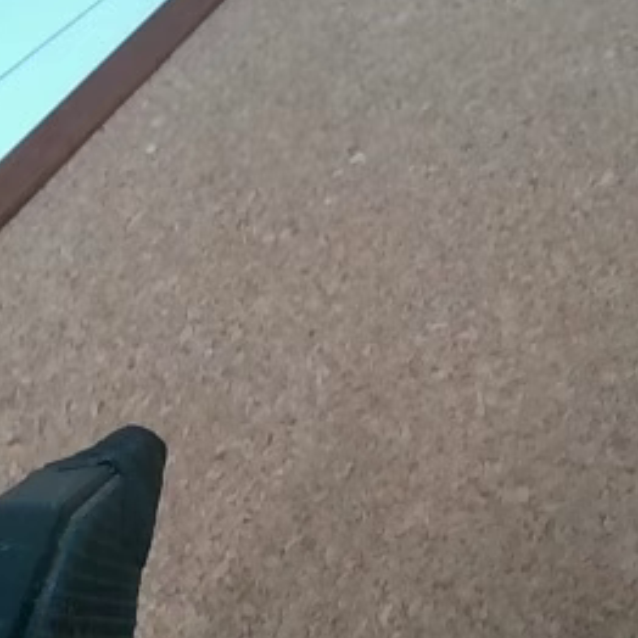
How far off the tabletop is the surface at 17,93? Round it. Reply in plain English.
Its height is 0.00m.
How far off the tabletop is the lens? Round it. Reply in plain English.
It's 0.15m up.
